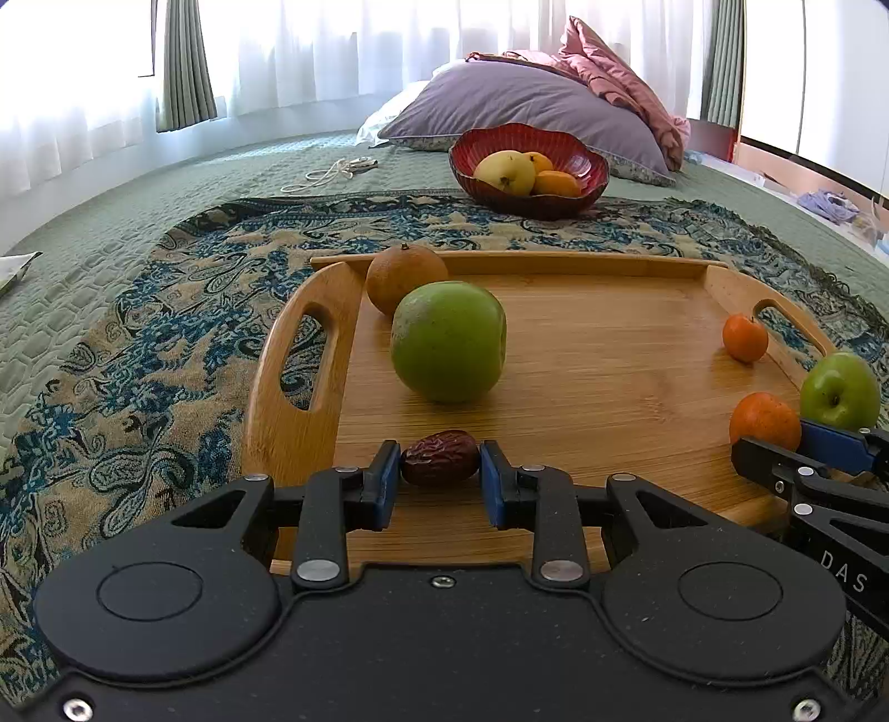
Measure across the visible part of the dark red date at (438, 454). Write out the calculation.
Physical span ≈ 2.0 cm
Edges: (433, 434), (446, 486)
Span in the image = √((446 − 433)² + (486 − 434)²) = 54 px
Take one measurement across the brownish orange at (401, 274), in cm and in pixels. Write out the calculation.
Physical span ≈ 4.9 cm
Edges: (369, 298), (433, 251)
Span in the image = √((433 − 369)² + (298 − 251)²) = 79 px
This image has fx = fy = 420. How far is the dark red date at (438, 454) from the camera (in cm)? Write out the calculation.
Distance from the camera = focal length × physical span / span in the image = 420 × 2.0 / 54 = 15.6 cm
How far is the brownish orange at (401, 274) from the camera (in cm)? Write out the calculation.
Distance from the camera = focal length × physical span / span in the image = 420 × 4.9 / 79 = 26.1 cm
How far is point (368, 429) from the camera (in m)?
0.190
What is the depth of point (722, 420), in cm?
18.9
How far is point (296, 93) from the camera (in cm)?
131.2
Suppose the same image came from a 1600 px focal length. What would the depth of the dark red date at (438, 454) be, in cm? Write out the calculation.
Distance from the camera = focal length × physical span / span in the image = 1600 × 2.0 / 54 = 59.3 cm
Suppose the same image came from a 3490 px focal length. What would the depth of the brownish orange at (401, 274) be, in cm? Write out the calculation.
Distance from the camera = focal length × physical span / span in the image = 3490 × 4.9 / 79 = 216.5 cm
